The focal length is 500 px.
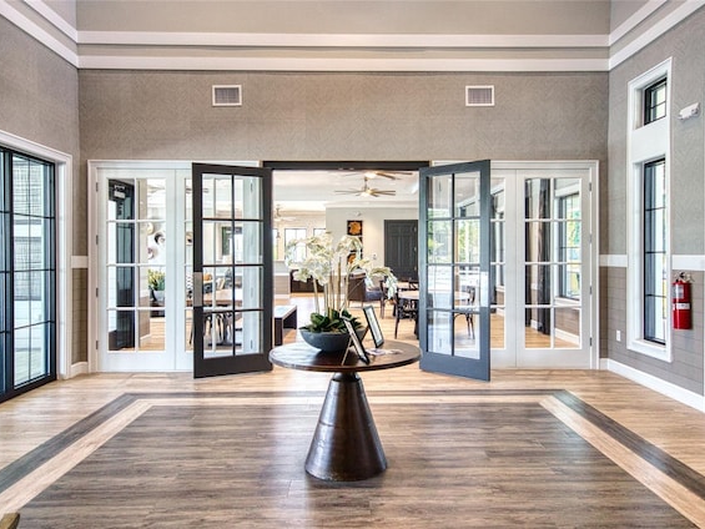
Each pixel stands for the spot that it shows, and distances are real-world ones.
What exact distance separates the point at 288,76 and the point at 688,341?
457 centimetres

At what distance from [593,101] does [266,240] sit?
387cm

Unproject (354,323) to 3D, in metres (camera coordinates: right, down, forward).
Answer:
(0.01, 0.34, 2.88)

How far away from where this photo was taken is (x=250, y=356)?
5.30 m

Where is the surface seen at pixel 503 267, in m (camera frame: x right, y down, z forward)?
(1.67, 0.03, 5.55)

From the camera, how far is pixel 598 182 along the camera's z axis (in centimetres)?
551

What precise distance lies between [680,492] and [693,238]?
91.6 inches

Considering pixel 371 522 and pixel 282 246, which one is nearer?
pixel 371 522

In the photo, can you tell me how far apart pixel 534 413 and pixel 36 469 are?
3.47 metres

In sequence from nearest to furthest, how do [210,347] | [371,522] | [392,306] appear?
[371,522] → [210,347] → [392,306]

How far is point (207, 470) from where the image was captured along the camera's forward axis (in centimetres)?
290

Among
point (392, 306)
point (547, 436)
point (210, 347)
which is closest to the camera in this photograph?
point (547, 436)

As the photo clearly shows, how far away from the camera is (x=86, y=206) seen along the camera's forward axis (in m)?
5.32

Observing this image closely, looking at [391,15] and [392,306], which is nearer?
[391,15]

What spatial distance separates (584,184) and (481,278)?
5.59ft

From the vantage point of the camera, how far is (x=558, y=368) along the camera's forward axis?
18.2 feet

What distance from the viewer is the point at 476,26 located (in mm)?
5402

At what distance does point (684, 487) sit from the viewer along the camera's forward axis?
2.73 m

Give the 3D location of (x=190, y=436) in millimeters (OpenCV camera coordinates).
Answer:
(-1134, 1198, 3473)

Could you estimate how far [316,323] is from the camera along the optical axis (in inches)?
115

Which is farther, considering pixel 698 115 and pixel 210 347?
pixel 210 347

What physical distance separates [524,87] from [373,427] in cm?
424

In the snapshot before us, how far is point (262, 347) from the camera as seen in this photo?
539 cm
